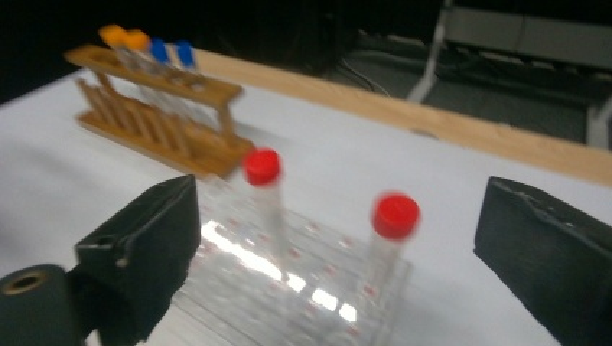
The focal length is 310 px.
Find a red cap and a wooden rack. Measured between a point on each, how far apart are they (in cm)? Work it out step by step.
Red cap: at (396, 212), depth ≈ 14.0 cm
Wooden rack: at (205, 150), depth ≈ 35.0 cm
Offset across the image ≈ 15.8 cm
Depth offset = 35.0 − 14.0 = 21.0 cm
Distance = √(offset across the image² + depth offset²) = √(15.8² + 21.0²) = 26.3 cm
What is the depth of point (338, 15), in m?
1.491
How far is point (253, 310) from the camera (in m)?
0.168
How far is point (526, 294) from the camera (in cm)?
7.5
